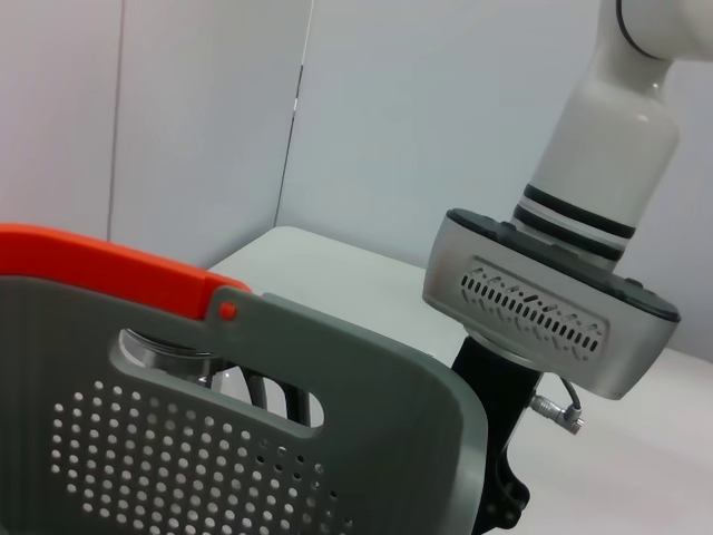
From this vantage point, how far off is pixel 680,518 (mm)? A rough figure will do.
Pixel 680,518 appears at a camera distance of 544mm.
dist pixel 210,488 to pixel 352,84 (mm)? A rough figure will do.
The distance separating pixel 210,488 and pixel 352,84 is roughly 608mm.
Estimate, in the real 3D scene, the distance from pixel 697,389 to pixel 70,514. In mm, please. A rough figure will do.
The direct distance between pixel 697,389 and pixel 70,514 works out to 653mm.
